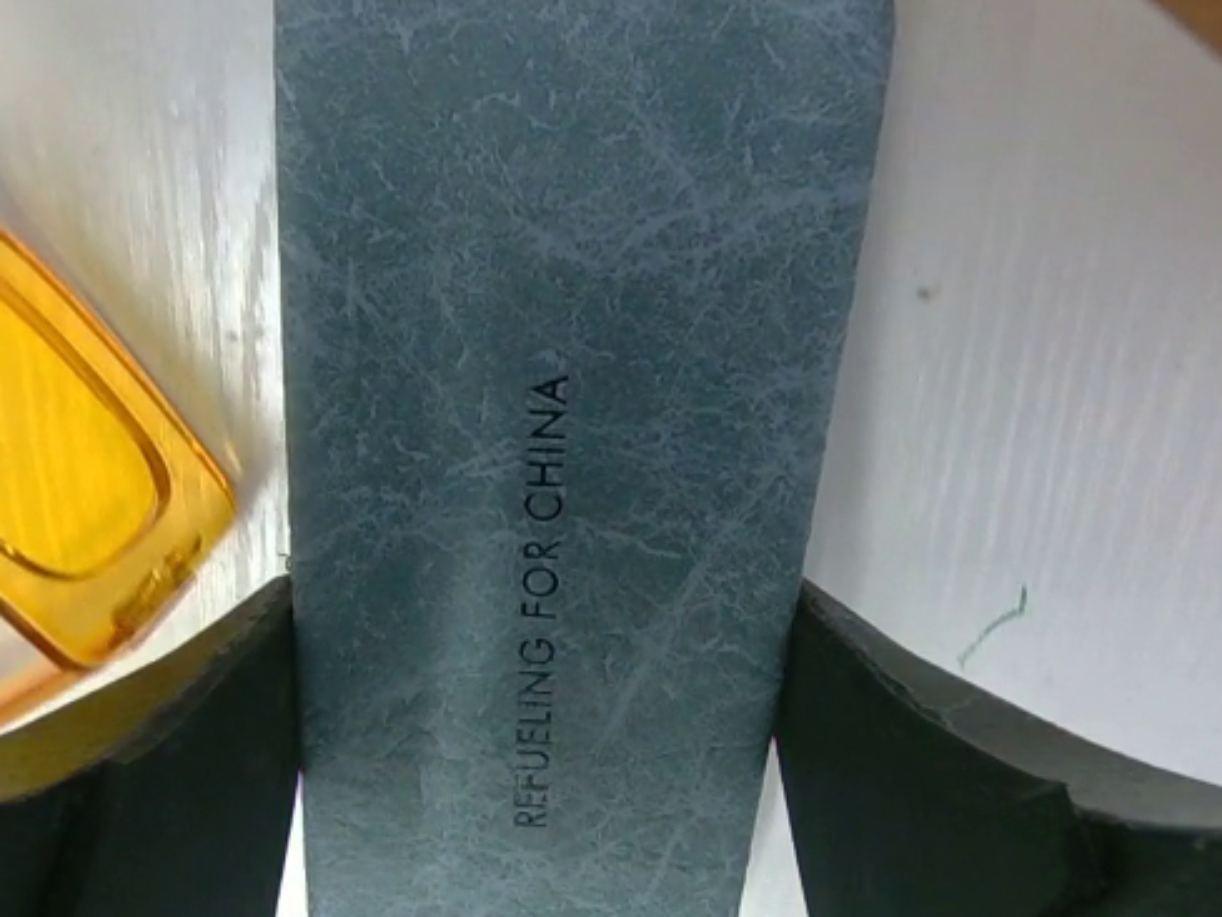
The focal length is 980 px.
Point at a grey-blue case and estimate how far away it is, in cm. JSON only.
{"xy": [574, 144], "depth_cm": 10.2}
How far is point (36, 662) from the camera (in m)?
0.176
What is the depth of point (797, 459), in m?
0.116
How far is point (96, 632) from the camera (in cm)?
13.4
